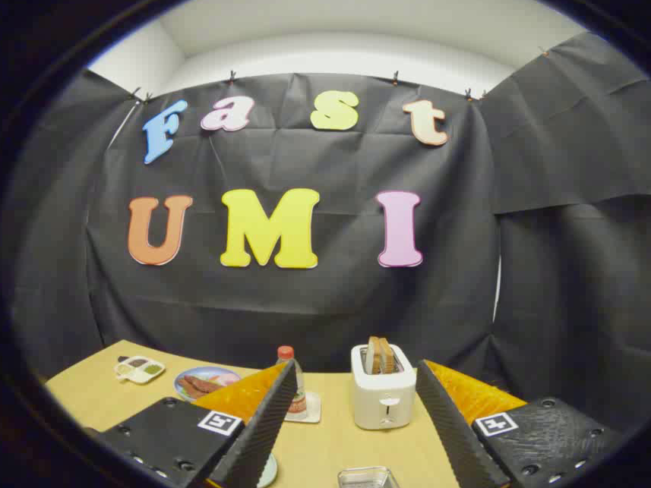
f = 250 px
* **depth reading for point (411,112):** 0.92 meters
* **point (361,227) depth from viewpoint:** 0.85 meters
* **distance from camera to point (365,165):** 0.88 meters
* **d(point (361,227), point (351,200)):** 0.12 meters
